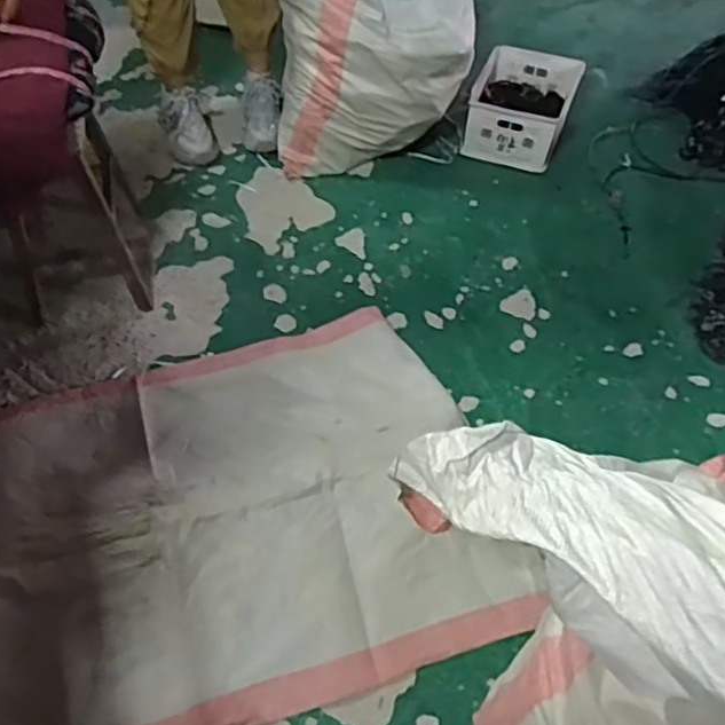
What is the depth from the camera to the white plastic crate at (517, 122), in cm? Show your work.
Edges: (534, 51), (508, 168)
Physical size across the view ≈ 30.1 cm
Apparent size = √((534 − 508)² + (168 − 51)²) = 120 px
Focal length ≈ 690 px
Depth = focal length × physical size / apparent size = 690 × 30.1 / 120 = 173.1 cm
